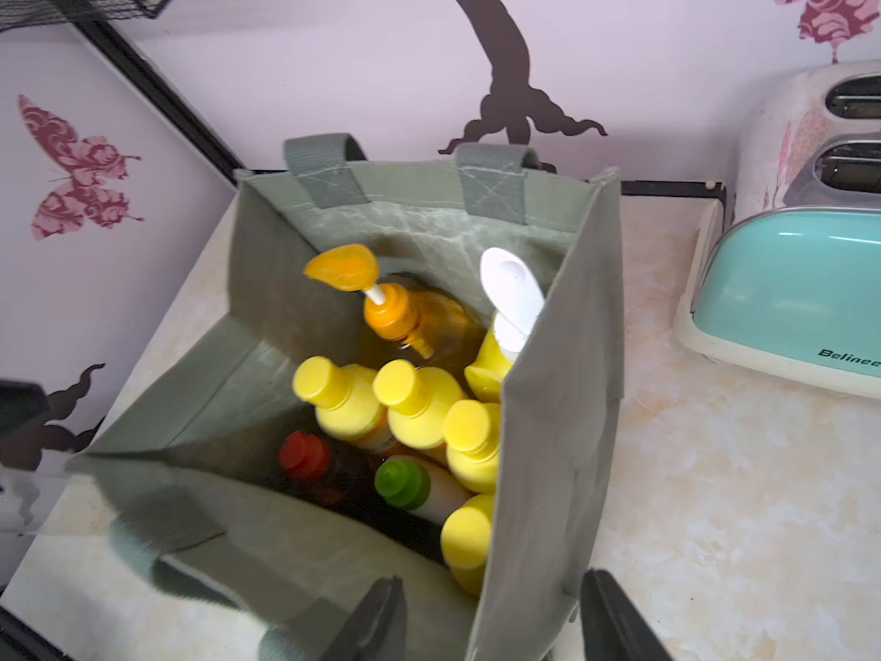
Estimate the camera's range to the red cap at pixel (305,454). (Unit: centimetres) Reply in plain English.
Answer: The red cap at pixel (305,454) lies at roughly 30.3 centimetres from the camera.
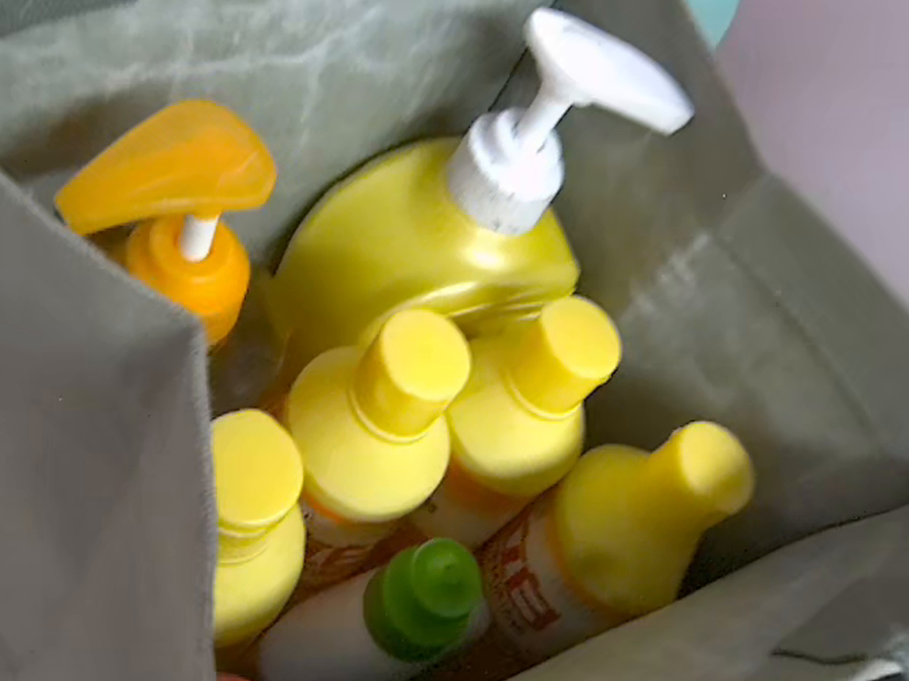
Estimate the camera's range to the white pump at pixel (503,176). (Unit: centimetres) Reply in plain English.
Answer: The white pump at pixel (503,176) lies at roughly 29.5 centimetres from the camera.
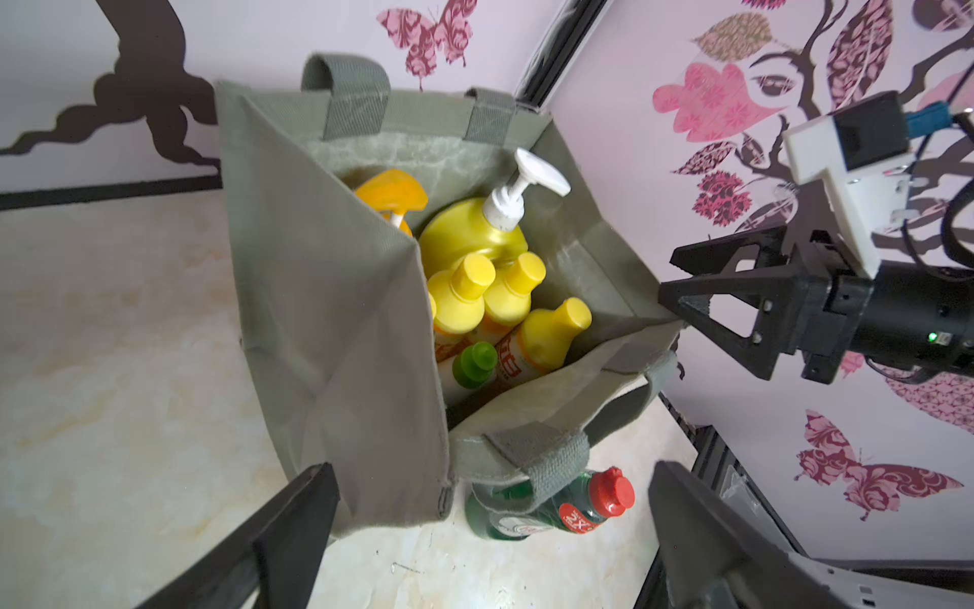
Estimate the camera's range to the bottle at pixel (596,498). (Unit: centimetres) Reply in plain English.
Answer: The bottle at pixel (596,498) lies at roughly 27.1 centimetres from the camera.
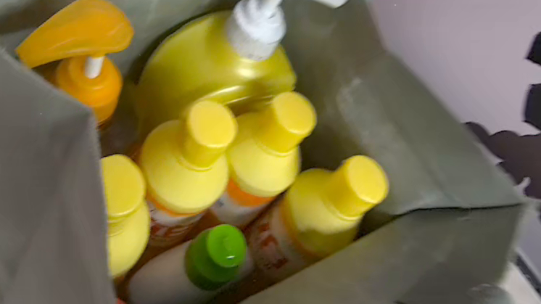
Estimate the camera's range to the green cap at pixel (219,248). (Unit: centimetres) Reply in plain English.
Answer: The green cap at pixel (219,248) lies at roughly 27.4 centimetres from the camera.
